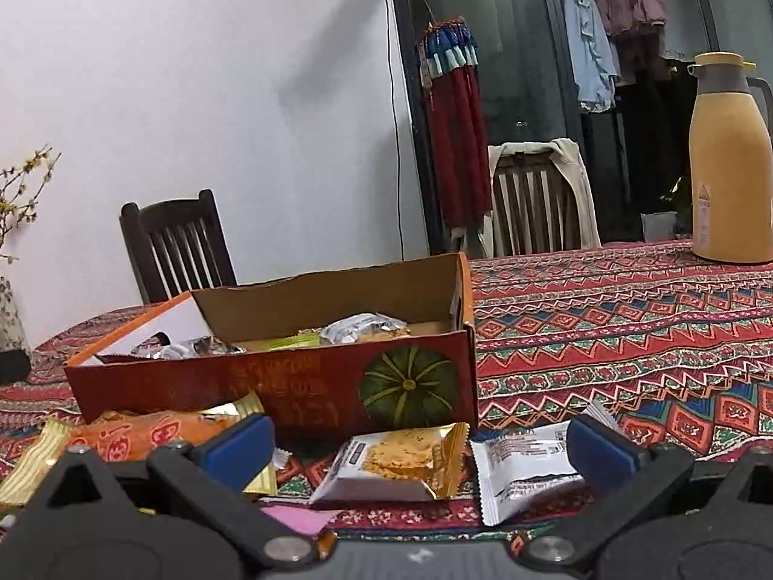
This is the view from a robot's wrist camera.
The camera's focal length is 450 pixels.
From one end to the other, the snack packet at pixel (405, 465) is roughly 0.07 metres.
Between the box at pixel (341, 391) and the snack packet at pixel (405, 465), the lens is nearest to the snack packet.
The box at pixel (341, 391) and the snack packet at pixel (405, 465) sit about 0.07 metres from each other.
